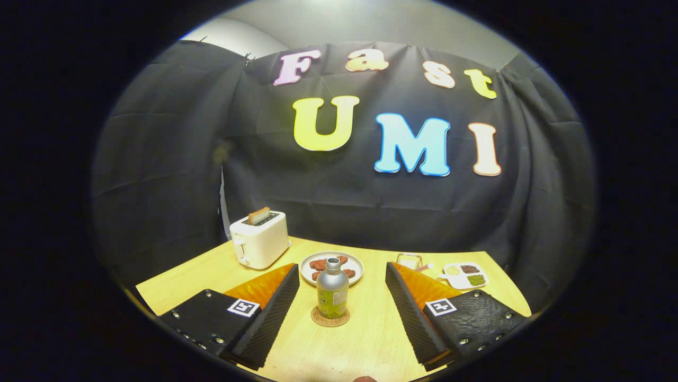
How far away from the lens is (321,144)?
29.17 inches

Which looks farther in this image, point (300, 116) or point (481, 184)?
point (300, 116)

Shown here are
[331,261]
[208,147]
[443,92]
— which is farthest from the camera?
[208,147]

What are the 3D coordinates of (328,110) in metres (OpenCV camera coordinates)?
(-0.068, -0.465, 0.710)

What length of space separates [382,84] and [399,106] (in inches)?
6.40

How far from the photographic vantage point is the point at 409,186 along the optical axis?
2.187ft

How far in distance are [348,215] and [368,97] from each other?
62.1 cm

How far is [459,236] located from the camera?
0.633 metres

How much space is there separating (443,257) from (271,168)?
908 millimetres

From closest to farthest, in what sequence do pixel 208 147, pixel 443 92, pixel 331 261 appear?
pixel 331 261
pixel 443 92
pixel 208 147

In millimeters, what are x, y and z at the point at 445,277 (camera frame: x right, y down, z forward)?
(315, 279, 411)

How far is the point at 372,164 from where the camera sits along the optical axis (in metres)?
0.695

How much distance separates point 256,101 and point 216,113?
0.960ft

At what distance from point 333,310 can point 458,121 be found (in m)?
0.876

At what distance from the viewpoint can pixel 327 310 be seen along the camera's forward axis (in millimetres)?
275

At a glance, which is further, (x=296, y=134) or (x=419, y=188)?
(x=296, y=134)

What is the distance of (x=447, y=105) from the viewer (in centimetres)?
56.3

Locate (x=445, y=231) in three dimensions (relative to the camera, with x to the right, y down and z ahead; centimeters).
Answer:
(44.6, 16.5, 64.8)

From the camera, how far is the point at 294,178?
80.0 cm

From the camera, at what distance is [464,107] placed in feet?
1.766

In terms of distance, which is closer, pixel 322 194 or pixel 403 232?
pixel 403 232

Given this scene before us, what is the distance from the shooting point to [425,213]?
663 millimetres

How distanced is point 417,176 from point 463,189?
0.723 ft
